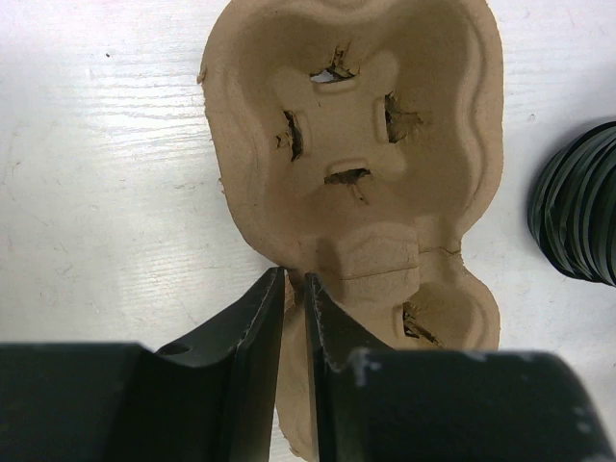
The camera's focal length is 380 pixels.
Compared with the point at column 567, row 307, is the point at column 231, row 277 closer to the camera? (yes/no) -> yes
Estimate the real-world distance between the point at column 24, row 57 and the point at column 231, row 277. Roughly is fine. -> 144 mm
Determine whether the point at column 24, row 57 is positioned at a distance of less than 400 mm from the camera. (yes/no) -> yes
